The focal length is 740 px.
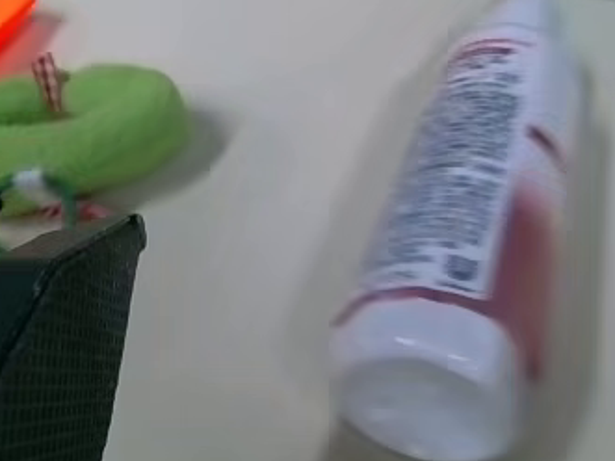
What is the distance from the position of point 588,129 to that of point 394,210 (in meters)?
0.083

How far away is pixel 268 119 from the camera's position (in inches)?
8.34

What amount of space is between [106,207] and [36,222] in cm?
1.7

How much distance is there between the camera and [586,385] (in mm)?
141

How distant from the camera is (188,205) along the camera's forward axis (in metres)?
0.186

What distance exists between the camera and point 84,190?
0.603 ft

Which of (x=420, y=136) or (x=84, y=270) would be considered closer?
(x=84, y=270)

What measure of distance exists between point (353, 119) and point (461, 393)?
106 millimetres

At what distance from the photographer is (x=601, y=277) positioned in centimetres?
16.0

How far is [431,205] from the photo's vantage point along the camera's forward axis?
13.7cm

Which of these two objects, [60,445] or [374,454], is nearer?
[60,445]

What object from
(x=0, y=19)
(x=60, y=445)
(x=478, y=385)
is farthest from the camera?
(x=0, y=19)

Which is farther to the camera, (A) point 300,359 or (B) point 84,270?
(A) point 300,359

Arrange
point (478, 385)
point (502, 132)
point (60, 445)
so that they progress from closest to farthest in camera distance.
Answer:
1. point (60, 445)
2. point (478, 385)
3. point (502, 132)

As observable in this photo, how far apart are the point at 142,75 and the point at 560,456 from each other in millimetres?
140

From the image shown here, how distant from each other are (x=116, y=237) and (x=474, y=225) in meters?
0.067

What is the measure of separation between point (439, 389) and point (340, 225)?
0.063m

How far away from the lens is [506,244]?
131 mm

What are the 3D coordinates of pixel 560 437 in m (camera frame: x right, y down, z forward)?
(0.046, 0.038, 0.134)

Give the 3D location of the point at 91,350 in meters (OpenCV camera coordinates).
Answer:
(-0.024, 0.013, 0.081)

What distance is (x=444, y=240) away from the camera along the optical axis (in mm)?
129

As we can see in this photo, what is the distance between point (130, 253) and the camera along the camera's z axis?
0.096 m

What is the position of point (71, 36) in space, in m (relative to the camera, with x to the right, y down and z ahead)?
(-0.082, -0.068, 0.256)
